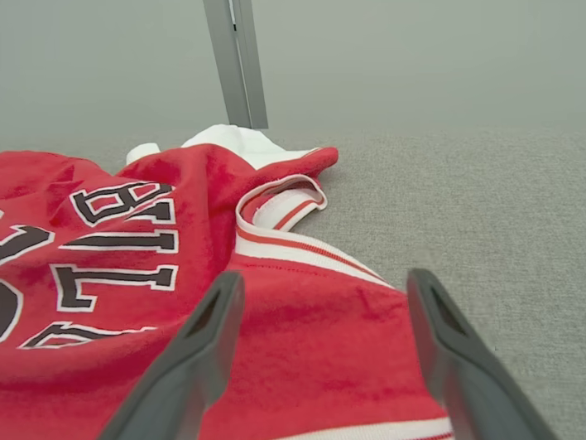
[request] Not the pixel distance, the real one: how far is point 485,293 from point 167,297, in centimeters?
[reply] 15.8
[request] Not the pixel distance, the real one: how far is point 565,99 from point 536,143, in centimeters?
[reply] 37.2
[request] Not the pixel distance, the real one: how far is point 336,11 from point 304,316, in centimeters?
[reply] 58.2
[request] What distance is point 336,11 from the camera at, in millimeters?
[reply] 623
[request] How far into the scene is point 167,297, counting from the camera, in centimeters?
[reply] 19.7
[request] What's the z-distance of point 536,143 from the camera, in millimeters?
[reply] 347
